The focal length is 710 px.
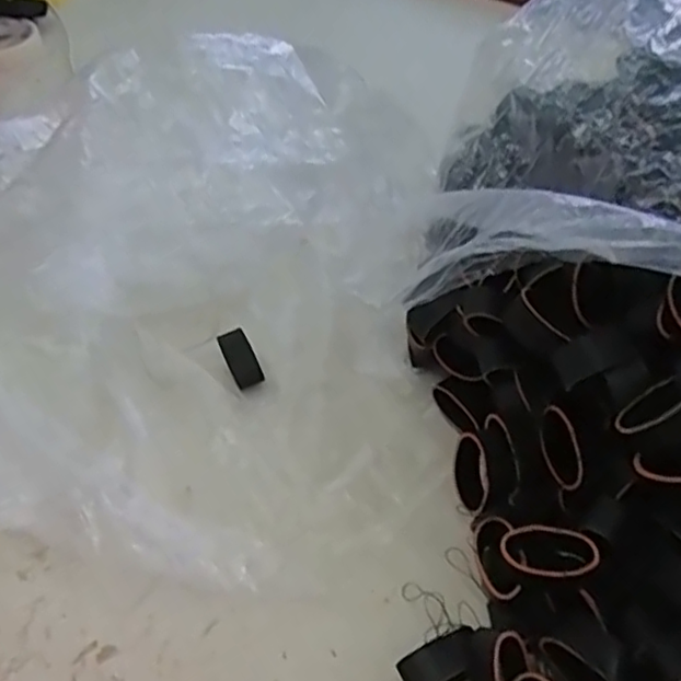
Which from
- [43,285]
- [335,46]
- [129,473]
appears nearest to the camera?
[129,473]

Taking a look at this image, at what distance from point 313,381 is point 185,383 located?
0.080m

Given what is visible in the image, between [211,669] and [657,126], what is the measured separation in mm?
325

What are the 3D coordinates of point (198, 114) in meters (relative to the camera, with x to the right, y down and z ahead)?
(-0.069, -0.110, 0.346)

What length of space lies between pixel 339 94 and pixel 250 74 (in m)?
0.100

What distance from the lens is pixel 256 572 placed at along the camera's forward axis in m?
0.361

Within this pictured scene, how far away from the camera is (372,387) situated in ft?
1.435

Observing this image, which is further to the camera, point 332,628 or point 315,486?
point 315,486

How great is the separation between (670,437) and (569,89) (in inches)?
7.41

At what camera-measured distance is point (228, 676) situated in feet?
1.095

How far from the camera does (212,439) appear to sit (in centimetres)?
39.9

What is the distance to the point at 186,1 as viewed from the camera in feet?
2.893

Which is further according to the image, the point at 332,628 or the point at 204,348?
the point at 204,348

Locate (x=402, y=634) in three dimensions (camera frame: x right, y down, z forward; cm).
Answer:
(3.0, 14.2, 34.3)

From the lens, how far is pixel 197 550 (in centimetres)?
36.8

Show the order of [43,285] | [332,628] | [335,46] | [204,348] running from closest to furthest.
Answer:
[332,628], [43,285], [204,348], [335,46]

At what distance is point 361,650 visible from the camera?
0.339 meters

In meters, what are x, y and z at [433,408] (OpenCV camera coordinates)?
(0.056, 0.042, 0.432)

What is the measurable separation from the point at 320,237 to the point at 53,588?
27.8 cm

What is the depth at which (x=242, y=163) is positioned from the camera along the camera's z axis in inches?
13.62

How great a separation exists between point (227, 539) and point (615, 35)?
0.330 meters

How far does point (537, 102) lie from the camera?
15.48 inches

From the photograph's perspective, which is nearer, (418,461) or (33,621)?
(33,621)
